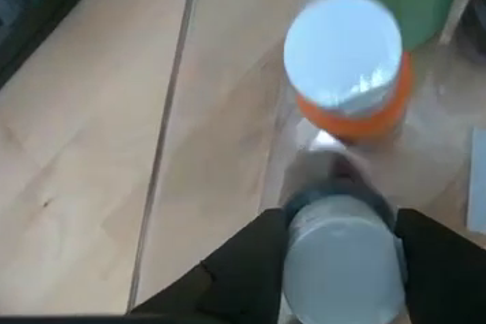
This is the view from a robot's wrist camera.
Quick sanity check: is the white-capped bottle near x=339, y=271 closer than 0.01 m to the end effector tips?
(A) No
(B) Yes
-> A
